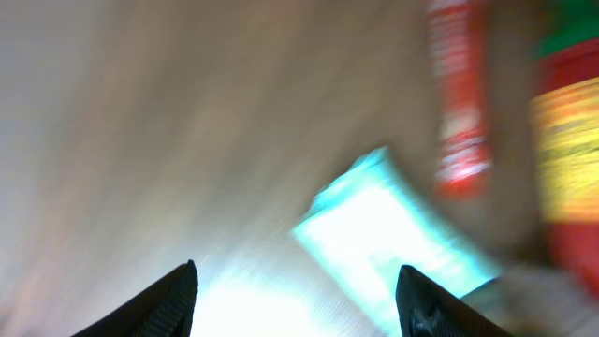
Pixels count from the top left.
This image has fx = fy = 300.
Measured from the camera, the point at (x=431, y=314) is 71 millimetres away.
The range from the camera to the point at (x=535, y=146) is 208 millimetres.
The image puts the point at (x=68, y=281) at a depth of 393 millimetres.
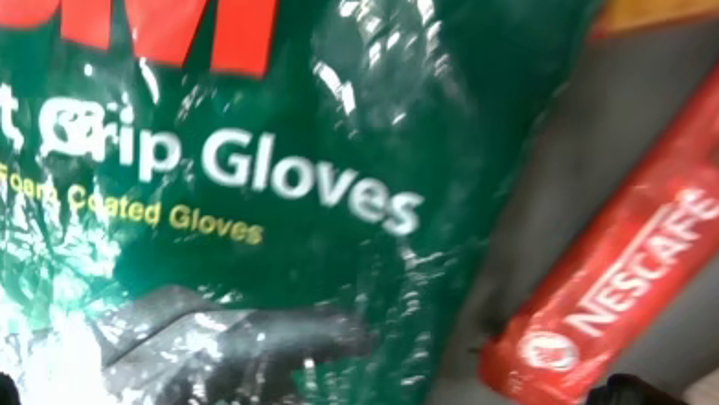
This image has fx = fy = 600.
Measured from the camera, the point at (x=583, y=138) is 150 millimetres away.
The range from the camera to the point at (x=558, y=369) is 172 millimetres.
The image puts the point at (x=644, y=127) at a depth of 146 millimetres.
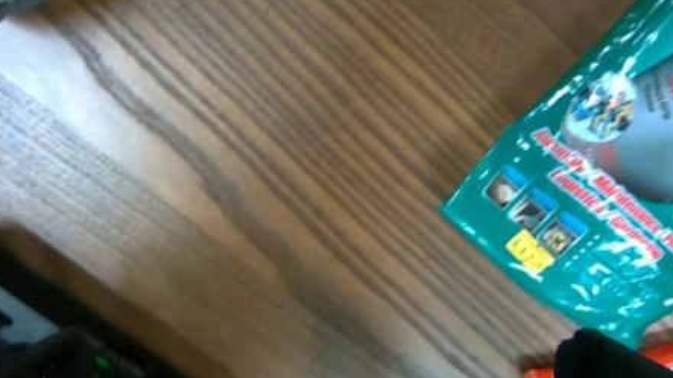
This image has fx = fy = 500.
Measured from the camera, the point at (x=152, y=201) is 258 millimetres away.
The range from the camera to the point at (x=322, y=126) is 245 millimetres.
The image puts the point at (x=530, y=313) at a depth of 271 millimetres.
